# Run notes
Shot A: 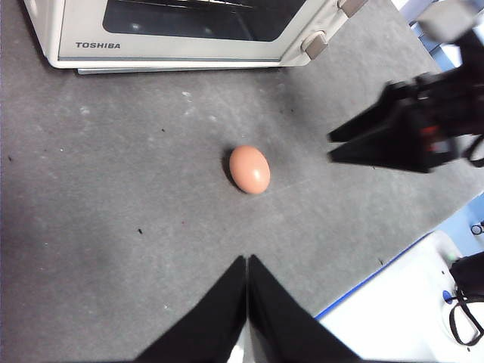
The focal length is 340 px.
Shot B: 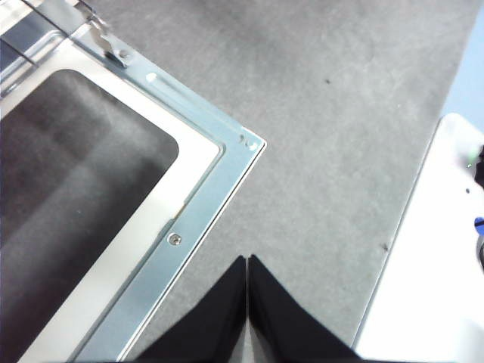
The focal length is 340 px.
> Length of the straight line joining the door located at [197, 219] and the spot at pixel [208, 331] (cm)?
approx. 14.1 centimetres
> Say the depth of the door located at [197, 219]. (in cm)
approx. 21.3 centimetres
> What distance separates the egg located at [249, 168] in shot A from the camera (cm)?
approx. 37.8 centimetres
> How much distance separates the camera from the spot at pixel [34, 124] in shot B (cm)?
approx. 23.4 centimetres
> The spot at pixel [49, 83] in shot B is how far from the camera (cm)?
approx. 24.2 centimetres
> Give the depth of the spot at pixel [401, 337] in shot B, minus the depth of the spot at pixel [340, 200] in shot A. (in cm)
-18.9 centimetres
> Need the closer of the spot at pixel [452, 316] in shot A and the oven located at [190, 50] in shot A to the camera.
the oven located at [190, 50] in shot A
